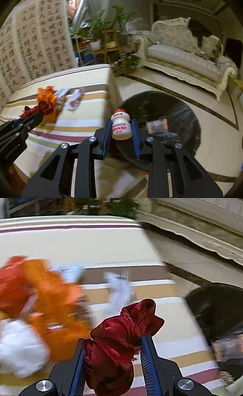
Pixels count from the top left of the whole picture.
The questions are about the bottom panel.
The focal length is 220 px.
which is deeper the orange plastic bags at pixel (41, 294) or the spot at (150, 237)
The spot at (150, 237), I'd say.
From where this photo was taken, how far away is the white crumpled wad at pixel (18, 354)?
Roughly 13.9 cm from the viewpoint.
please estimate depth for the crumpled dark red ribbon at pixel (117, 347)
The crumpled dark red ribbon at pixel (117, 347) sits about 11.3 cm away.
Under 21 cm from the camera, the spot at (112, 263)?
No.
Estimate how far from the lens the spot at (121, 383) is.
Looks like 10.9 cm.
Would you say the spot at (227, 344) or the spot at (153, 204) is farther from the camera?
It's the spot at (153, 204).
